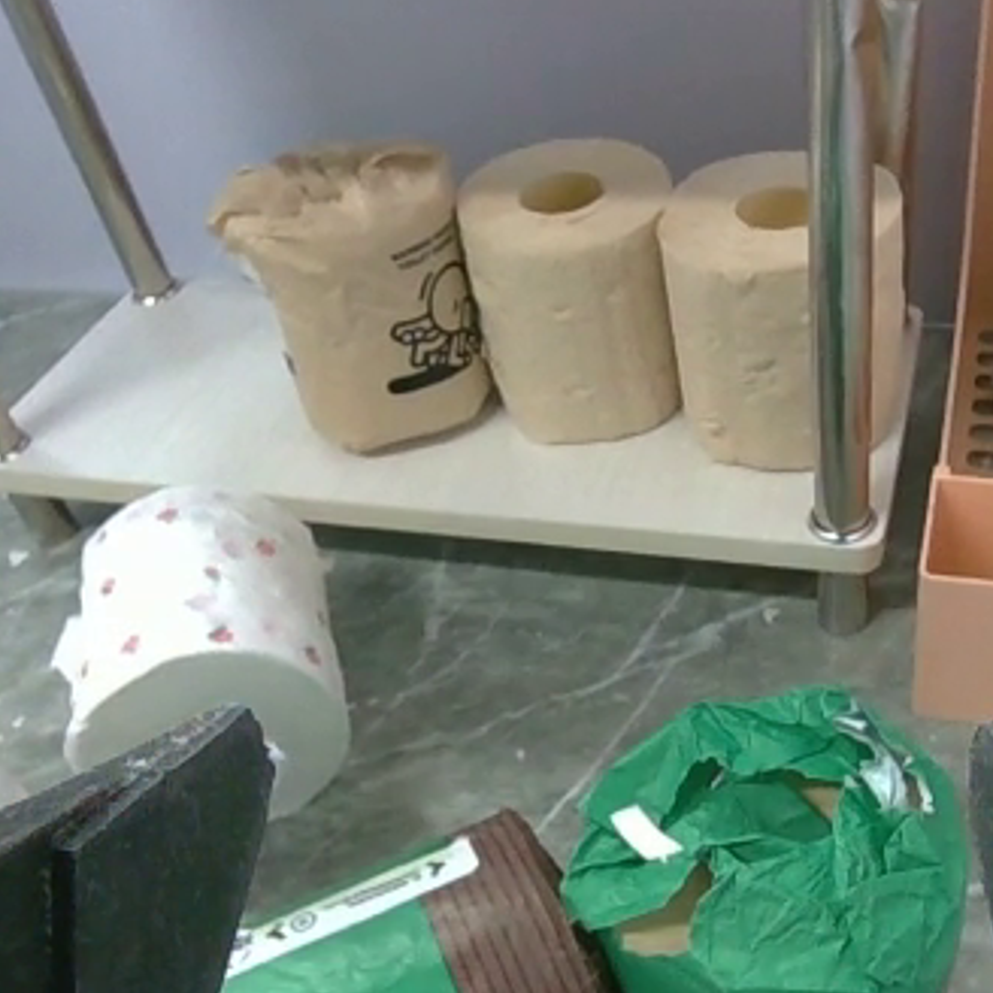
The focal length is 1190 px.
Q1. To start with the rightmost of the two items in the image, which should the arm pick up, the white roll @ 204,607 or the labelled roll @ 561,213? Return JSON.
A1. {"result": "the labelled roll"}

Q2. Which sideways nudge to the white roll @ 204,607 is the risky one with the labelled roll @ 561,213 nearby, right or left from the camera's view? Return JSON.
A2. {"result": "right"}

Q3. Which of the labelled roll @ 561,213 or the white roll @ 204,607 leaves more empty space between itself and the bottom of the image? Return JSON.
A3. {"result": "the labelled roll"}

